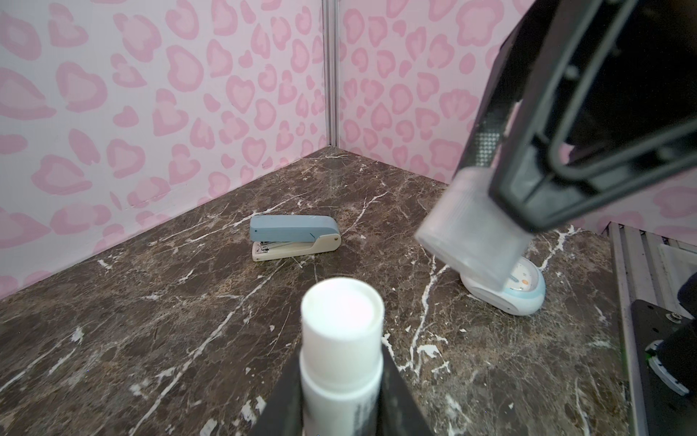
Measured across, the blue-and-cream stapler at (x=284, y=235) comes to 6.5cm.
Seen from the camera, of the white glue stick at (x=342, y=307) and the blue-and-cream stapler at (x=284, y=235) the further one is the blue-and-cream stapler.
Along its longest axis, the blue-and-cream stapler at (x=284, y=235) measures 14.1cm.
